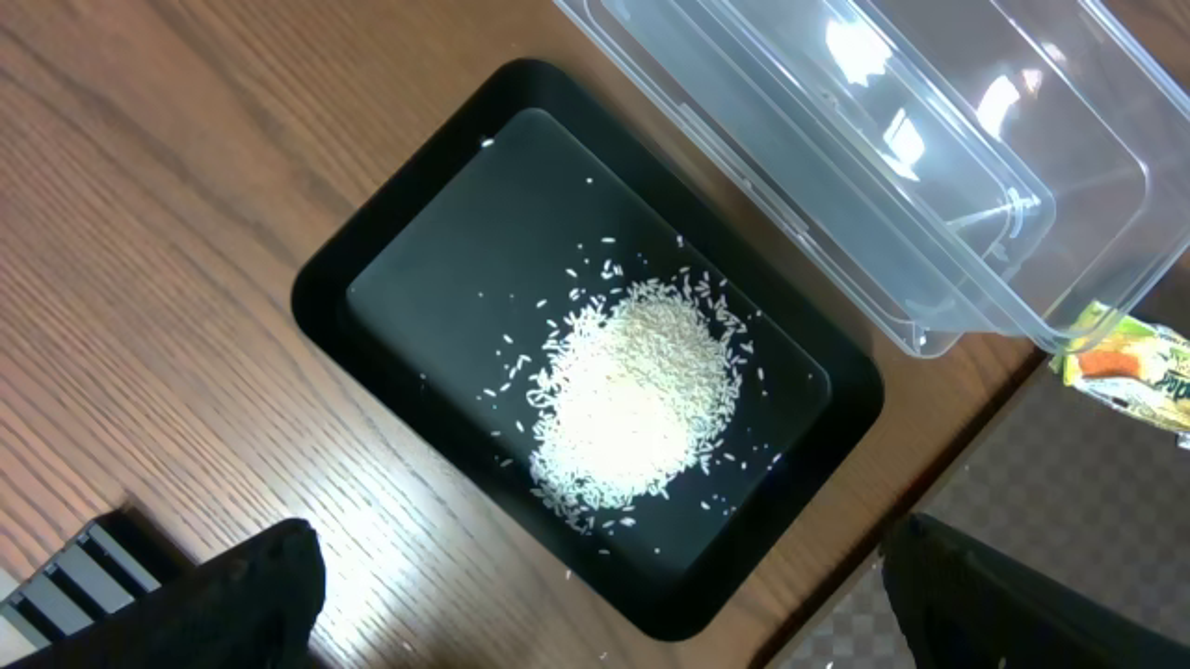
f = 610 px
Q1. Work out how long the black tray is. Measure in mm.
A1. about 296 millimetres

Q2. width of the black tray? Measure in mm.
A2. about 205 millimetres

Q3. Let me know the depth of the black tray. Measure in mm.
A3. about 339 millimetres

